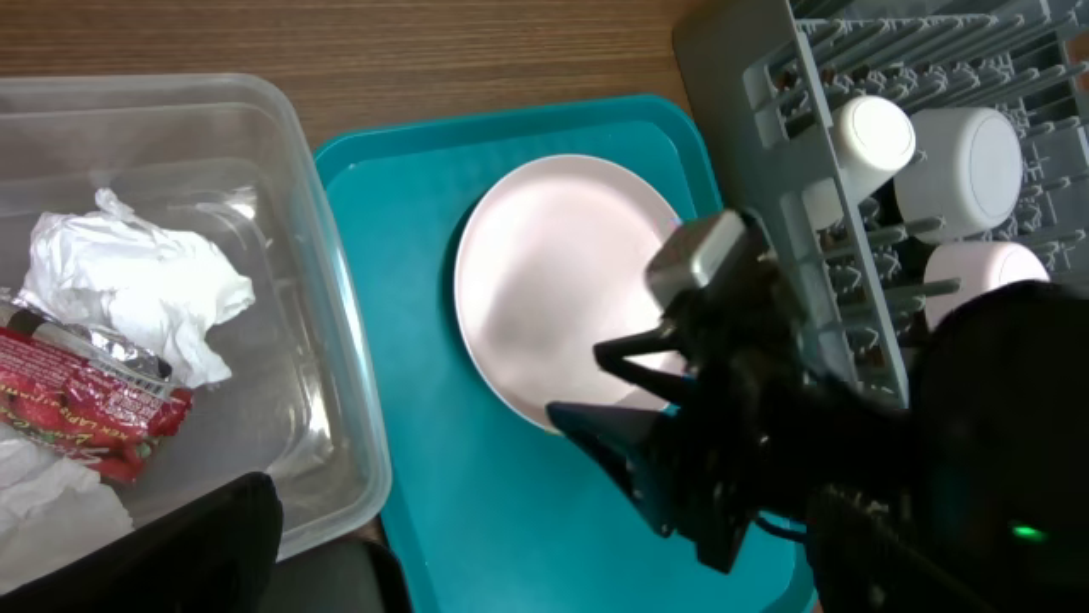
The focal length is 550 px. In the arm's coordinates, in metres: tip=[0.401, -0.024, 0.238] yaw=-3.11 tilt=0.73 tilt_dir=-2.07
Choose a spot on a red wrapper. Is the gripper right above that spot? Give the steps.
Red wrapper: pixel (80, 406)
Spot straight below the gripper: (397, 441)
Gap right in the picture ≈ -0.122 m
Gap up in the picture ≈ 0.013 m
Picture right, in the arm's axes = (cos(yaw), sin(yaw)) = (cos(-3.11), sin(-3.11)) = (-1.000, -0.032)
Picture up, in the arm's axes = (-sin(yaw), cos(yaw)) = (0.032, -1.000)
Move = gap right × picture right + gap up × picture up = -0.122 × (-1.000, -0.032) + 0.013 × (0.032, -1.000) = (0.122, -0.009) m
New position = tip + move = (0.401, -0.024) + (0.122, -0.009) = (0.523, -0.033) m
Distance to move = √(0.122² + (-0.009)²) = 0.122 m
Lined up (within 0.02 m)? 0.122 ≥ 0.02, so no
